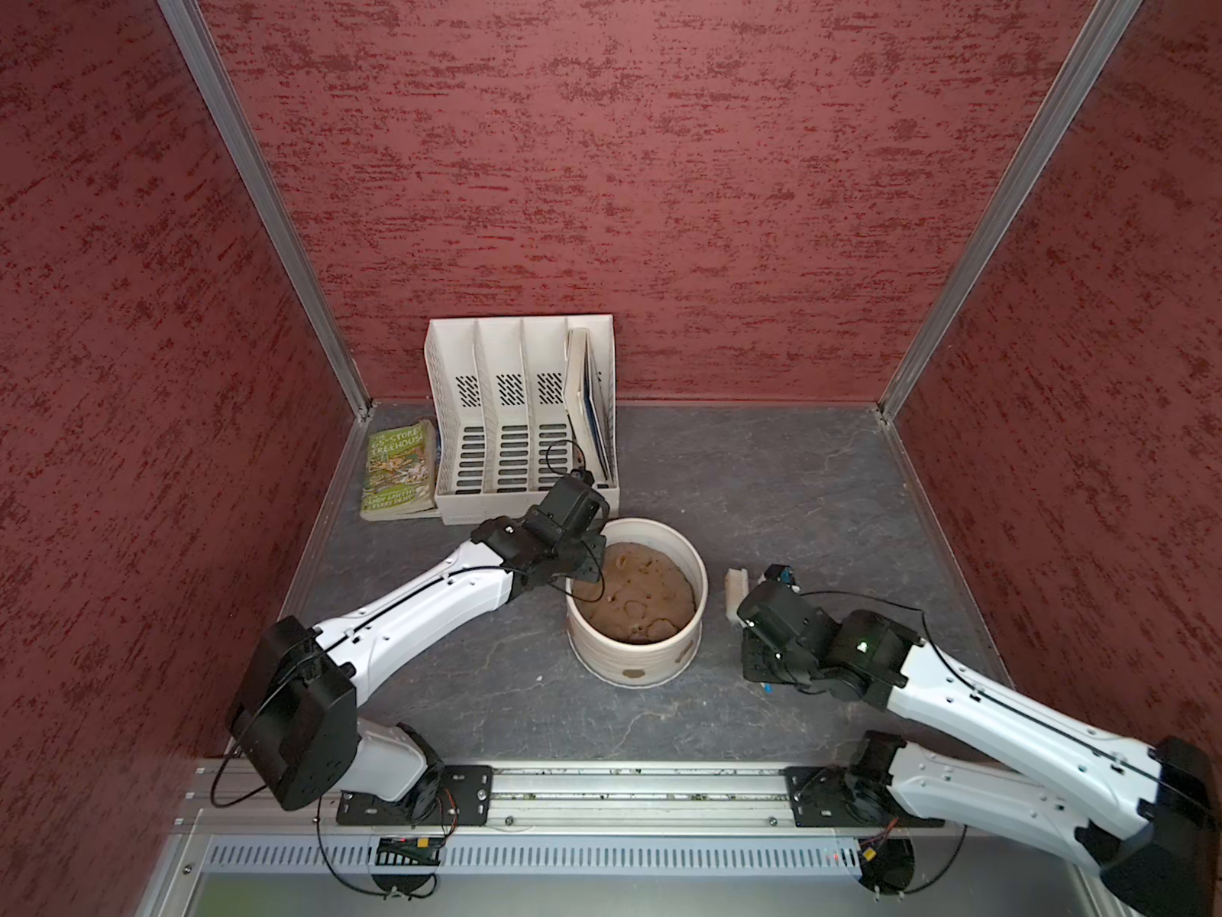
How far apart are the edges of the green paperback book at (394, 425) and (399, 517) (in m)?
0.214
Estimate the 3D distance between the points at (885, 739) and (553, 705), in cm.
45.2
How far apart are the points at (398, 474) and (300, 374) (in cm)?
26.1
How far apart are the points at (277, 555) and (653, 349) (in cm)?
80.6
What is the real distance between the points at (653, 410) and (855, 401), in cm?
47.0
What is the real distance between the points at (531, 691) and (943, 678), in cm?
56.7
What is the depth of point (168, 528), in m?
0.719
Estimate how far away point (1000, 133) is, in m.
0.841
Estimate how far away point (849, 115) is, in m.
0.813
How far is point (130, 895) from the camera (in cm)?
67.2
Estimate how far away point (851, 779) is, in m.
0.672
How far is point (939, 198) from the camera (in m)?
0.914
